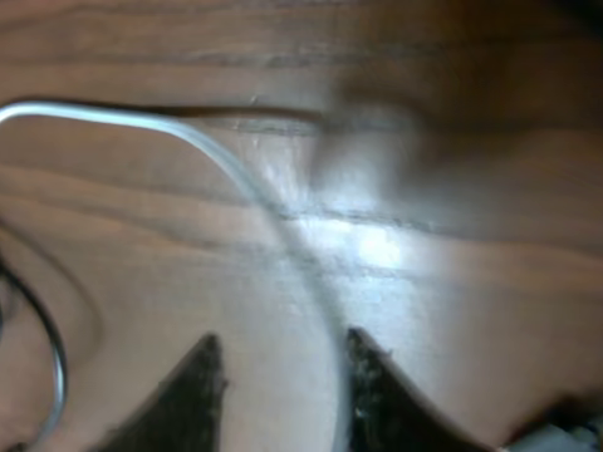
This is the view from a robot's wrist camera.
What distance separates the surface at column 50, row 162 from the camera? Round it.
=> 13 cm.
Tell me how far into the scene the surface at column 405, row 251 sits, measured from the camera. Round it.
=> 11 cm.
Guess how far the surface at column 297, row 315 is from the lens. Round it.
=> 14 cm.
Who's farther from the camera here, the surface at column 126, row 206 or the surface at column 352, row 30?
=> The surface at column 126, row 206.
